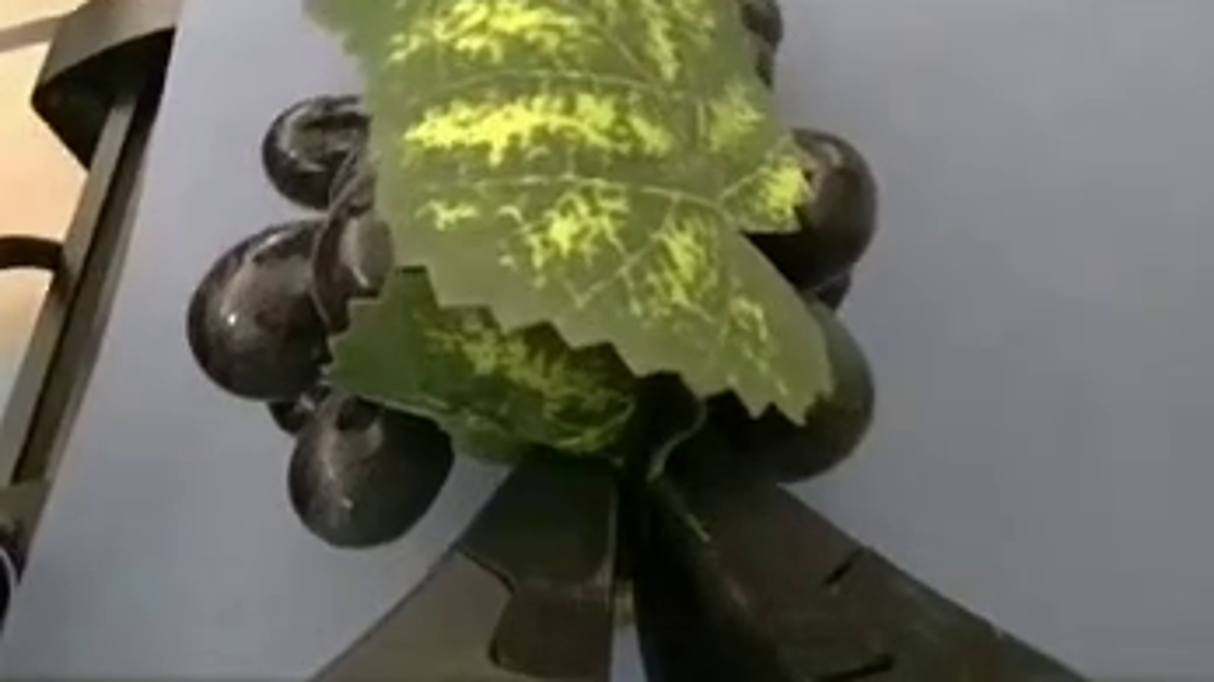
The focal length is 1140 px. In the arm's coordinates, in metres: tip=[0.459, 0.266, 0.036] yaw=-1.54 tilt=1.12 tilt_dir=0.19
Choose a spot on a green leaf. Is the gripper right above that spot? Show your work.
Green leaf: pixel (582, 110)
Going straight down, the gripper lands at: (610, 445)
Error right in the picture ≈ 0.008 m (measured in the arm's xy plane; from this camera angle, the point appears left of the landing spot)
Error up in the picture ≈ 0.004 m
Picture right, in the arm's axes = (cos(yaw), sin(yaw)) = (cos(-1.54), sin(-1.54)) = (0.031, -1.000)
Picture up, in the arm's axes = (-sin(yaw), cos(yaw)) = (1.000, 0.031)
Move = error right × picture right + error up × picture up = 0.008 × (0.031, -1.000) + 0.004 × (1.000, 0.031) = (0.004, -0.008) m
New position = tip + move = (0.459, 0.266) + (0.004, -0.008) = (0.463, 0.258) m
Distance to move = √(0.004² + (-0.008)²) = 0.009 m
Lined up (within 0.02 m)? 0.009 < 0.02, so yes
